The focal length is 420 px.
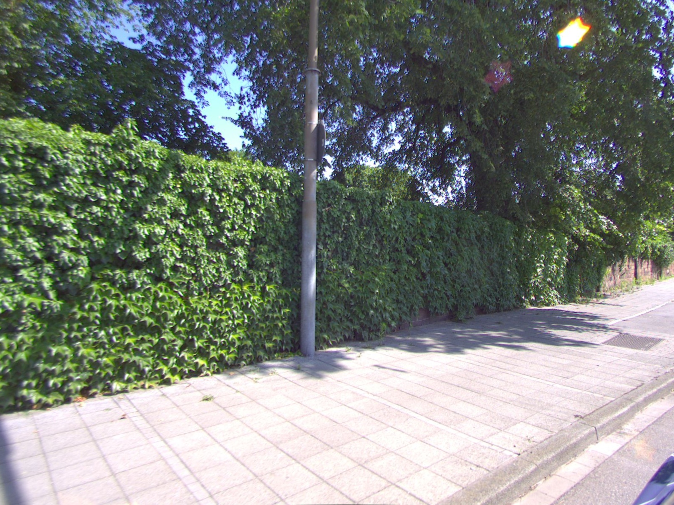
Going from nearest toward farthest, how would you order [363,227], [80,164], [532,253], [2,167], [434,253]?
[2,167] → [80,164] → [363,227] → [434,253] → [532,253]

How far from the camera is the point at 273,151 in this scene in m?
6.57

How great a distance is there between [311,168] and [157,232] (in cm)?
1137

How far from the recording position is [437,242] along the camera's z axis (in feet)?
27.4

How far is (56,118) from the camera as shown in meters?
3.79

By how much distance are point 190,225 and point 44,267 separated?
1.40 meters

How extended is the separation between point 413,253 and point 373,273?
1.09 metres

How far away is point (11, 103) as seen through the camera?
357cm

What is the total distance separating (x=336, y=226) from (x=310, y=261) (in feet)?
2.17

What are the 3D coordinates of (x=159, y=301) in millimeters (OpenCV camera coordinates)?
(-1904, 499, 4543)

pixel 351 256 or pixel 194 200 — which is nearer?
pixel 194 200

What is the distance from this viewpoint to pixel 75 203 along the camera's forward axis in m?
3.95

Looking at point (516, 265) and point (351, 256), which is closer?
point (351, 256)

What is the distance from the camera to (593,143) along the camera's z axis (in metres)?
8.66

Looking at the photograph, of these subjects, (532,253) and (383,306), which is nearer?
(383,306)

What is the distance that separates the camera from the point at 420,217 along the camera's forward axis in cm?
764

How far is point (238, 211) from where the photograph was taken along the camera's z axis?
17.1ft

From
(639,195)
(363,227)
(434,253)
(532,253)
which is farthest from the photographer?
(532,253)

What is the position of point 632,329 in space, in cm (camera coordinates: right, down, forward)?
(538, 135, 749)

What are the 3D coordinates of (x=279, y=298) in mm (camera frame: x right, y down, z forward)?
(-749, 584, 5527)

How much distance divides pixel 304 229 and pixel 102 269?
2.51 meters

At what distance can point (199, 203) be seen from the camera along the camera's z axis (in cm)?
474

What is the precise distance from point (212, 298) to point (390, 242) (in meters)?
3.29
